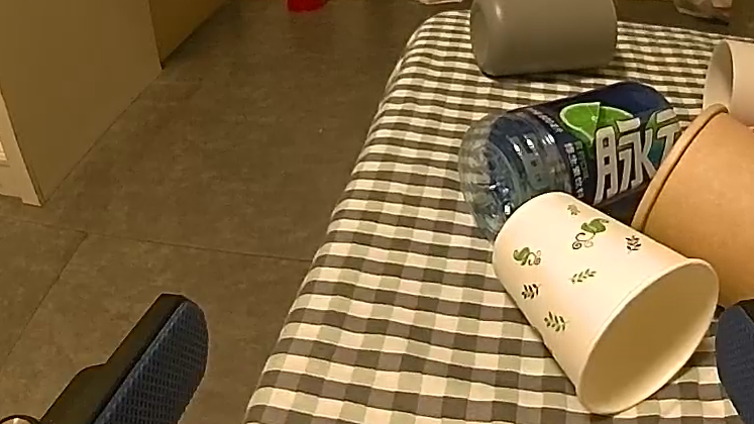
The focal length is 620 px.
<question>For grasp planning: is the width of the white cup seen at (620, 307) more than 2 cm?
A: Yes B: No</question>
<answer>A: Yes</answer>
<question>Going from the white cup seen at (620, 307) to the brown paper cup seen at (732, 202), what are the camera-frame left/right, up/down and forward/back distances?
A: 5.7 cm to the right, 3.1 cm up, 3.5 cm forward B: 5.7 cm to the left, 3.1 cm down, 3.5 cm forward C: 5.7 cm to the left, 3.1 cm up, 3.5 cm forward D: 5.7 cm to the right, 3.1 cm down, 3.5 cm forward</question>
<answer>A: 5.7 cm to the right, 3.1 cm up, 3.5 cm forward</answer>
